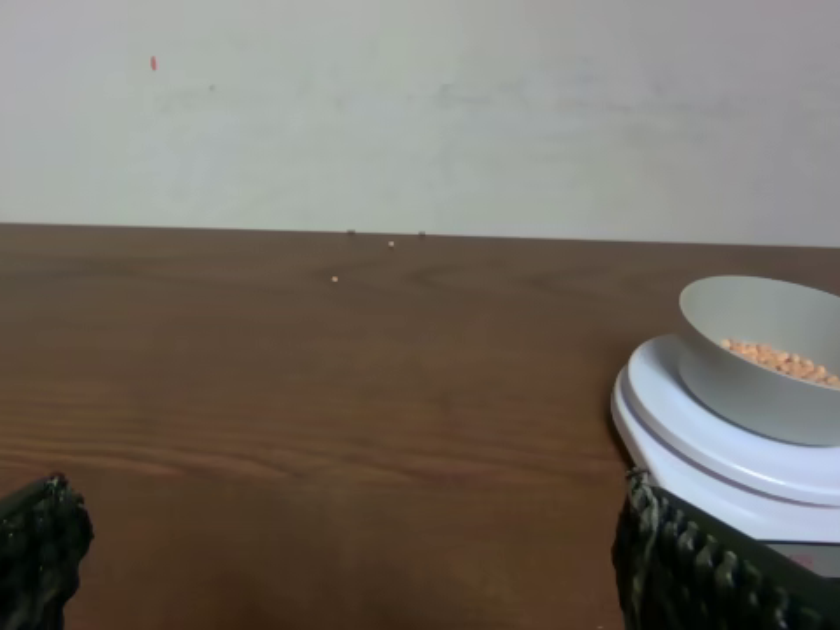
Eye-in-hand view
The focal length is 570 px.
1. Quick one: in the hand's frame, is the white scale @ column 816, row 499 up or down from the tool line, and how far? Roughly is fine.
down: 0.13 m
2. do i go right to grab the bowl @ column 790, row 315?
yes
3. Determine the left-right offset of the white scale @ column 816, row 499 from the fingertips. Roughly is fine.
right: 0.23 m
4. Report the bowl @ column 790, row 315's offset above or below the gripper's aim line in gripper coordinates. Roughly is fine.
down: 0.08 m
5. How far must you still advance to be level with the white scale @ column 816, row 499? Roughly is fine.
0.14 m
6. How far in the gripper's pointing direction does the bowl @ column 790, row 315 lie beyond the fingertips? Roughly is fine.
0.25 m
